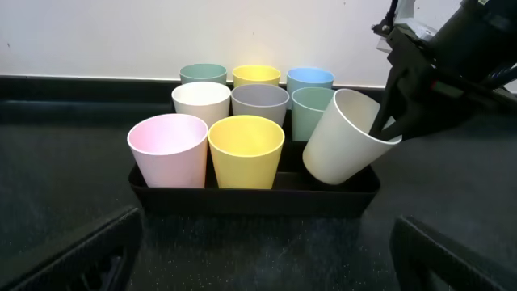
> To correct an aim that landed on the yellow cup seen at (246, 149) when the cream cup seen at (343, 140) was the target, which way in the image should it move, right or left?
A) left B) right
B)
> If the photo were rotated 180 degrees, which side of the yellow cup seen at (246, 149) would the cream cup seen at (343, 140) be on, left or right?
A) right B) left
B)
